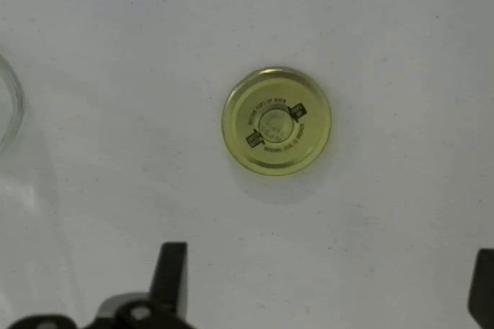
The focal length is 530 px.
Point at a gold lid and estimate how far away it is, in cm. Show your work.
Position in the image: (276, 109)
Edge pixels: (222, 121), (330, 121)
Span in pixels = 330 − 222 = 108 px
Real span ≈ 6.4 cm
Depth = focal length × real span / span in pixels = 530 × 6.4 / 108 = 31.4 cm
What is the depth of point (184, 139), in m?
0.33
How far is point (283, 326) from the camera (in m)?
0.38
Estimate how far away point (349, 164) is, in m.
0.33
